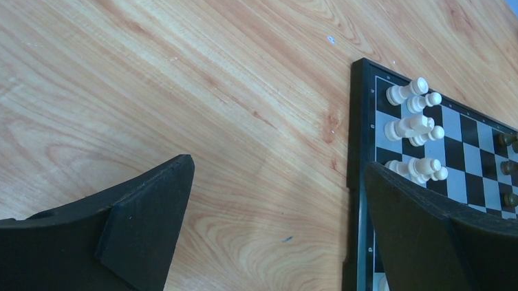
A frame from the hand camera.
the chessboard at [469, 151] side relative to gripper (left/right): right
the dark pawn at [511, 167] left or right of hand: right
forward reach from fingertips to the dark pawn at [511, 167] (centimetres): 11
